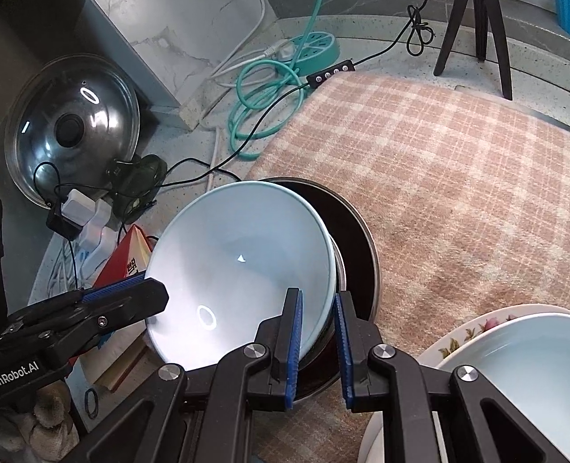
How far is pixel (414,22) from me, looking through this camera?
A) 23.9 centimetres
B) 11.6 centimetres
A
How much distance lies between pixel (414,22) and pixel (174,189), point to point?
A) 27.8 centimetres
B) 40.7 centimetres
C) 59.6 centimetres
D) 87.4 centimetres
B
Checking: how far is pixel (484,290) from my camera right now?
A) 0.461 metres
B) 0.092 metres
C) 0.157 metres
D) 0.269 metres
C
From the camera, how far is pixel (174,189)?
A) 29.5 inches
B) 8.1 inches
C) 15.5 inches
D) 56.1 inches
C
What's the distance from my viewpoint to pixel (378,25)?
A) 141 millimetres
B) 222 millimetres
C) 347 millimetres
C
